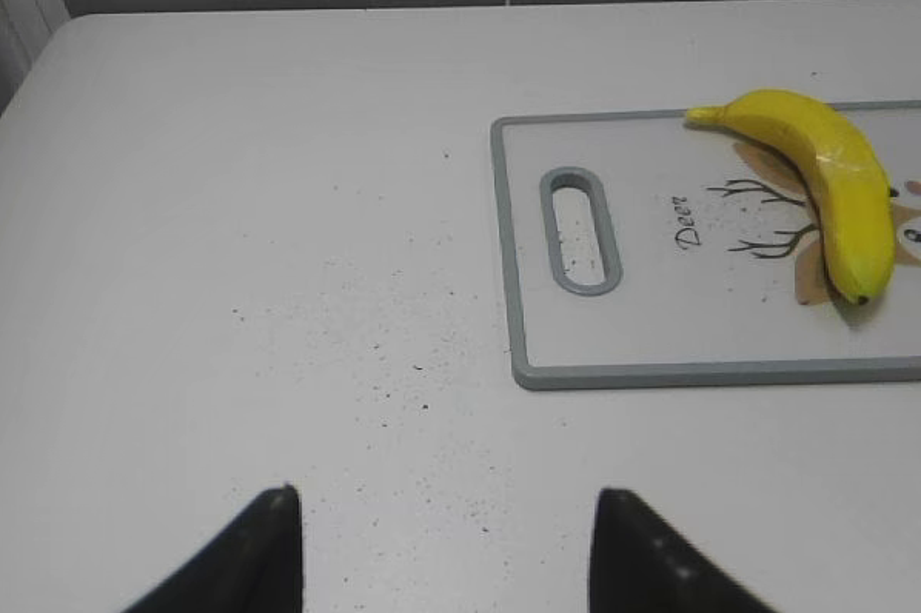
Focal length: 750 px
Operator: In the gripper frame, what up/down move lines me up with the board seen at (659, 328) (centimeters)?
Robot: Down by 6.6cm
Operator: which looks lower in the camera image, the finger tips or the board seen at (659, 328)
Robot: The finger tips
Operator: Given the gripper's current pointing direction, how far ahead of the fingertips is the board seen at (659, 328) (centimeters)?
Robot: Approximately 29.3cm
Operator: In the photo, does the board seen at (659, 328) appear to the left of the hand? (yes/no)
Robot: No
